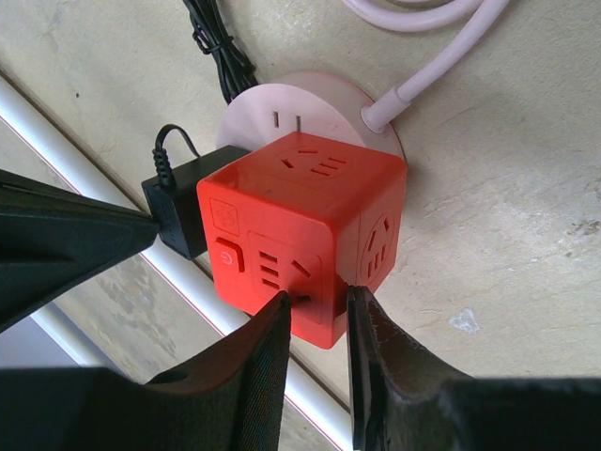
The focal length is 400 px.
Question: Suppose a camera move to centre the black plug near (170,188) is too large. Which side of centre will the black plug near (170,188) end up on, left or right?
A: right
B: left
Answer: A

Question: Which way should the gripper move sideways to back away from the black plug near (170,188), right or left, from the camera's view?
A: left
B: right
Answer: B

